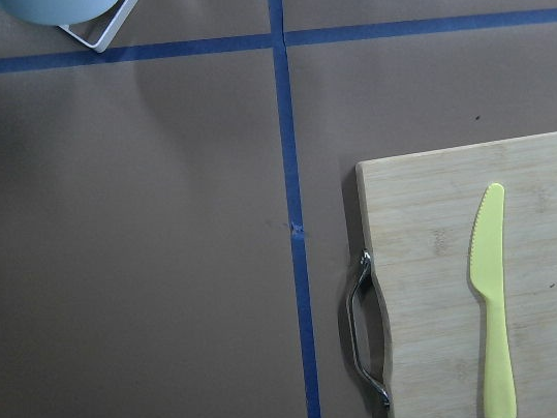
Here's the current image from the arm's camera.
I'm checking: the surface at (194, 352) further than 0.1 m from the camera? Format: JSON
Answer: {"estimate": true}
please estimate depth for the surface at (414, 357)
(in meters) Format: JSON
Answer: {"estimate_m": 0.343}
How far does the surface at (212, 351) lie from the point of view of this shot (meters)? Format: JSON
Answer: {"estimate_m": 0.346}
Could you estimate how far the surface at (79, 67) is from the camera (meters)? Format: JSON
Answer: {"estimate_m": 0.332}
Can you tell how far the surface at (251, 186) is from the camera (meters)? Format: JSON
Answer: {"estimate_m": 0.342}
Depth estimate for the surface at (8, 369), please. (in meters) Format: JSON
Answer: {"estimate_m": 0.338}
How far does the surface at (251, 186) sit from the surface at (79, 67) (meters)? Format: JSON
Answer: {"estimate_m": 0.145}
